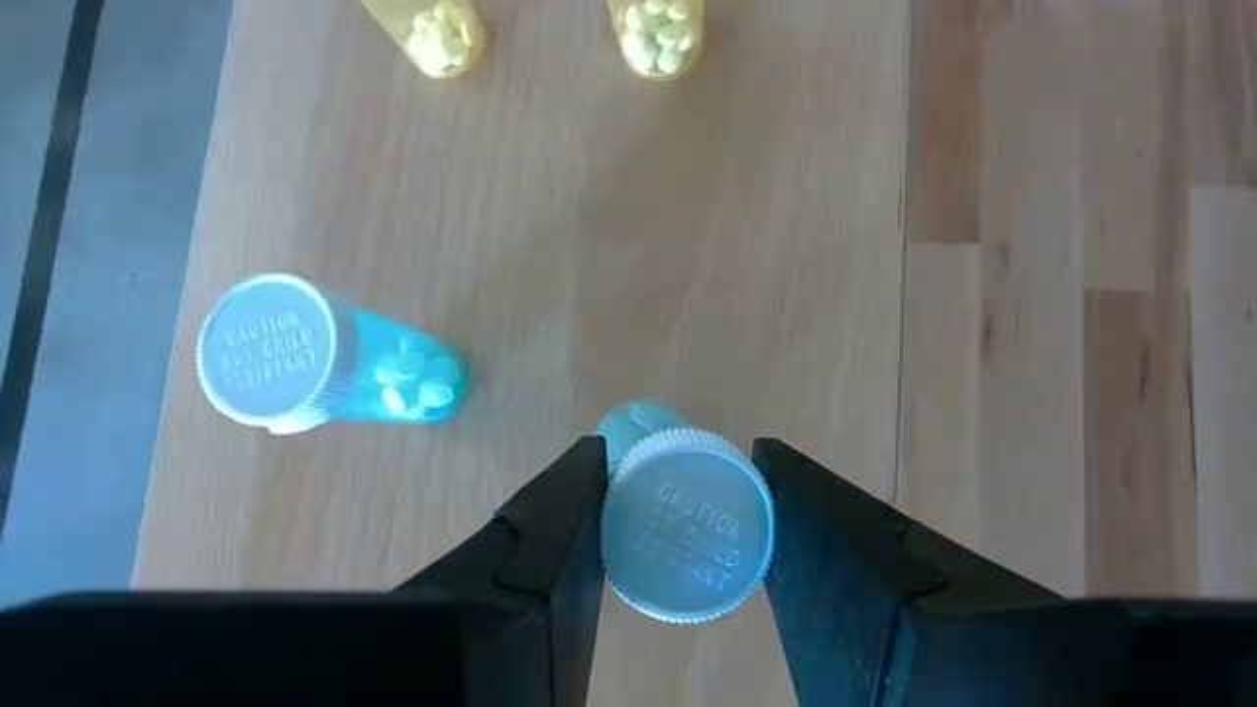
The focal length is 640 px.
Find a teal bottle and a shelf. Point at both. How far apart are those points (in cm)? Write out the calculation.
Teal bottle: pixel (682, 535), depth ~ 8.6 cm
Shelf: pixel (548, 256), depth ~ 16.5 cm
Offset in the image plane ~ 5.8 cm
Depth offset = 16.5 - 8.6 = 7.9 cm
Straight-line distance = sqrt(offset in the image plane**2 + depth offset**2) = sqrt(5.8**2 + 7.9**2) = 9.8 cm
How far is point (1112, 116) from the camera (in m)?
0.288
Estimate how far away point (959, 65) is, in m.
0.301
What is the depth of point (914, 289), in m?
0.291
